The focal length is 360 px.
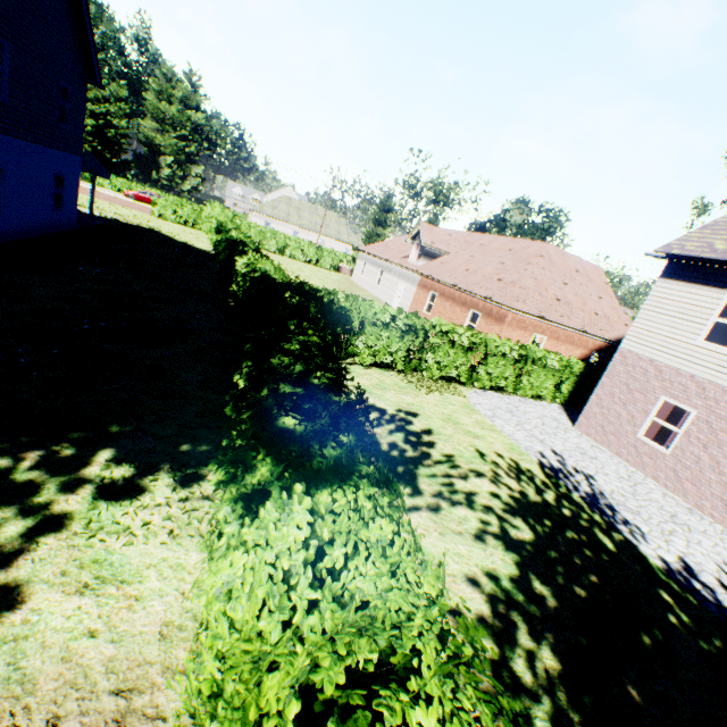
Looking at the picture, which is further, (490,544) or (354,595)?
(490,544)

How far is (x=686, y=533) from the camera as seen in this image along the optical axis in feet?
29.6

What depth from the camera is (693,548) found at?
842 centimetres

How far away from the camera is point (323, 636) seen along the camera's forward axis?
5.89ft

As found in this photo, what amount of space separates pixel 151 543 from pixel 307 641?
3.39m

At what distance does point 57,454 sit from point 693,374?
1583 centimetres

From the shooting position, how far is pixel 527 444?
11.1 metres

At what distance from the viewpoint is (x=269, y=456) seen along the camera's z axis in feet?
9.84

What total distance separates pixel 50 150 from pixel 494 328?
70.3 ft

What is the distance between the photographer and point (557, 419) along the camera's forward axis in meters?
14.8

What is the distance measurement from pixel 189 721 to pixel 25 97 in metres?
18.4

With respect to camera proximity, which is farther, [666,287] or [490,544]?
[666,287]

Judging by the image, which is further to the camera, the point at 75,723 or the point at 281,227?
the point at 281,227

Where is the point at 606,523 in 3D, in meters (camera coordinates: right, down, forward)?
(5.47, 3.60, 8.20)

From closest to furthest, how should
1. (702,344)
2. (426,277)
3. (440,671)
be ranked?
1. (440,671)
2. (702,344)
3. (426,277)

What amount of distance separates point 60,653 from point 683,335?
1590 cm

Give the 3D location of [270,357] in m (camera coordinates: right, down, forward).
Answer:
(-1.32, -0.09, 5.17)

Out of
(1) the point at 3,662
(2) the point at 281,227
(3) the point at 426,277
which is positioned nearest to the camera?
(1) the point at 3,662

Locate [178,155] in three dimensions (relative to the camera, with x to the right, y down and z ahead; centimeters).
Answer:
(-3764, -4251, 7412)

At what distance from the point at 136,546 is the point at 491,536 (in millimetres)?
5428

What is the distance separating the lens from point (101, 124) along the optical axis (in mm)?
55406

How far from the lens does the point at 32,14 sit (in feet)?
39.2

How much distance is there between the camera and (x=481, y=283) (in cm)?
2189
